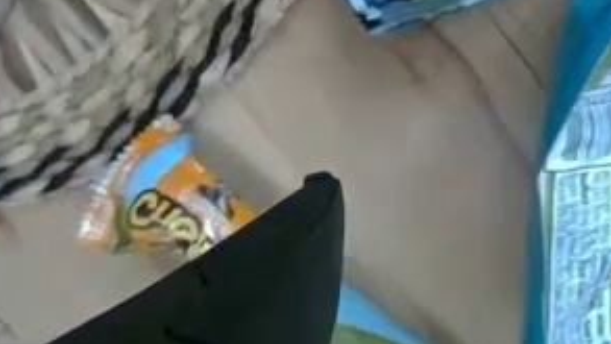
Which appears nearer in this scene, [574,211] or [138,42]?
[574,211]

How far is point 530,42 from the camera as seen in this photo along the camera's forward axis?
0.520ft

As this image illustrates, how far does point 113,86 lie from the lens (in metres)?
0.198

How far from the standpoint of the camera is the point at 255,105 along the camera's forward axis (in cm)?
19.2

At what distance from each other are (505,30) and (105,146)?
11.7 cm

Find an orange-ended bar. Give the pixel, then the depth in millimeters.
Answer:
(172, 207), 186 millimeters

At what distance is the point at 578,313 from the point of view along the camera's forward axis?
0.518ft

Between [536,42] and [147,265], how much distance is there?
0.135 m

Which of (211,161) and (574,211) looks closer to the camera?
(574,211)

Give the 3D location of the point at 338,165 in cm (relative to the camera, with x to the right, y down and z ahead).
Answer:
(1.0, -0.2, 18.9)

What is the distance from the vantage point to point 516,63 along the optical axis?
0.162 meters

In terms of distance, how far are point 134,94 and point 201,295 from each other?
13.5cm

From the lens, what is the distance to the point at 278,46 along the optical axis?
183 mm

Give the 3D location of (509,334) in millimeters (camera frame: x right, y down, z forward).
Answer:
(57, 46, 190)

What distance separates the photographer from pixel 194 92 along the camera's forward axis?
0.627 feet

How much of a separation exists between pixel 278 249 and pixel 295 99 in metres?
0.109

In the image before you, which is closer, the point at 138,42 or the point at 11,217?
the point at 138,42

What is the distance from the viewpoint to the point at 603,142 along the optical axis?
0.142 meters
